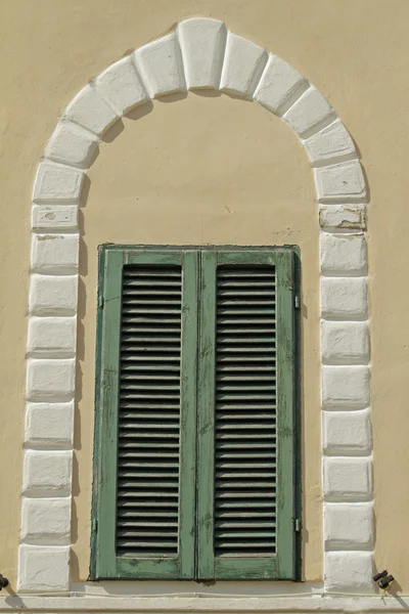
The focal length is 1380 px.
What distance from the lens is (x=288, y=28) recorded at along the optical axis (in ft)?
24.8

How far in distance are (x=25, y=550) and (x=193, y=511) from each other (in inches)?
34.1

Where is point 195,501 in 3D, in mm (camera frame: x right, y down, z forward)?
(-44, 980, 6941)

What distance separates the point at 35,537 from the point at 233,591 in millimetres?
1029

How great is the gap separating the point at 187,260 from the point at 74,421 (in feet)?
3.35

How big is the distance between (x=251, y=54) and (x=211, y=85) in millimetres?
275

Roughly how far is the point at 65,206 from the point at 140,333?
31.8 inches

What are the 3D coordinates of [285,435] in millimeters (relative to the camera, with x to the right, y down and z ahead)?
(413, 653, 7016)

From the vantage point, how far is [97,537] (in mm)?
6906

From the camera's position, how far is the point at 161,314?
7.18 metres

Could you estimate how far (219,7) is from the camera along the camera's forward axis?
25.0 feet

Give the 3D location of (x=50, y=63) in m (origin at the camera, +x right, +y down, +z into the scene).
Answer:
(-0.84, -1.33, 7.54)

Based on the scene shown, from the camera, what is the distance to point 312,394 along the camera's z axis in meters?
7.09

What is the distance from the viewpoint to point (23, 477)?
700cm

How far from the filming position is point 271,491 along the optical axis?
6984mm

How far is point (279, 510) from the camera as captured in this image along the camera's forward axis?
6926 millimetres

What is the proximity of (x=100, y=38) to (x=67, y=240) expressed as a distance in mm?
1166

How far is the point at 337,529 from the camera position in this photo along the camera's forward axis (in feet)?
22.7
